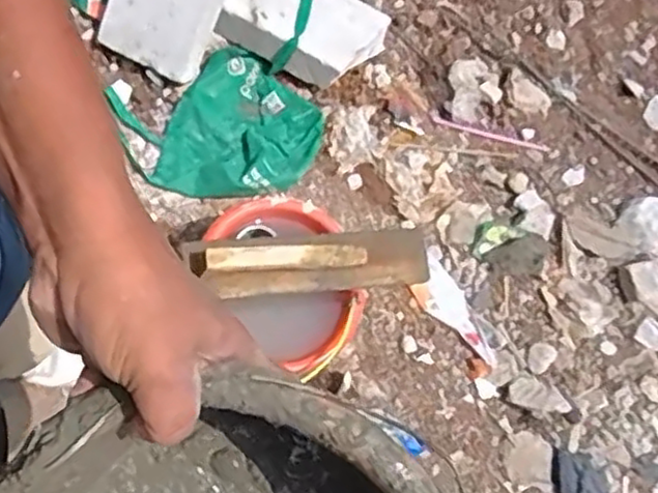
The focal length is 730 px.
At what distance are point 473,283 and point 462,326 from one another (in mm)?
95

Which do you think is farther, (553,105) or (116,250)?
(553,105)

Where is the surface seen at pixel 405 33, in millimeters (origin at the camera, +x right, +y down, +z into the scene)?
(158, -466, 1686)

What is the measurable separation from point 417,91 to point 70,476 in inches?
55.86

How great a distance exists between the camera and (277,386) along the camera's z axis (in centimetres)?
31.2

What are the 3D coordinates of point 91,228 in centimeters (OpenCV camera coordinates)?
(-9.5, -0.8, 28.3)

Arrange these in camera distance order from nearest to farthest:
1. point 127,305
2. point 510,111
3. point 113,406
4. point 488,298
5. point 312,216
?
point 127,305 < point 113,406 < point 312,216 < point 488,298 < point 510,111

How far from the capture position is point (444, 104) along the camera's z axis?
5.384ft

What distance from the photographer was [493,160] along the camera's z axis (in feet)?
5.329

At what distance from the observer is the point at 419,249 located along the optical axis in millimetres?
1320

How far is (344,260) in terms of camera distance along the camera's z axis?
1.236 m

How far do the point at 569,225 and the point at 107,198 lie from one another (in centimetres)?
141.6

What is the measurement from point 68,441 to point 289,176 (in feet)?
3.782

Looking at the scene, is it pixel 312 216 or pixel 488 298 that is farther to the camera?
pixel 488 298

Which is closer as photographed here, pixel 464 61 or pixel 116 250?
pixel 116 250

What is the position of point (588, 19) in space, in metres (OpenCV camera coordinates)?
(0.575, -0.514, 1.820)

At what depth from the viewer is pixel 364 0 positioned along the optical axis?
1.654 m

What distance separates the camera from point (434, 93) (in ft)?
5.420

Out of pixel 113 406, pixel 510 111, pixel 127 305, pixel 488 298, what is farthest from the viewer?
pixel 510 111

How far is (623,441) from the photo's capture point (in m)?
1.480

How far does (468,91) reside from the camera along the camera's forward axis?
1622 millimetres

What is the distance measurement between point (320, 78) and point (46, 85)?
1261 millimetres

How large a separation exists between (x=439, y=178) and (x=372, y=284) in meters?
0.404
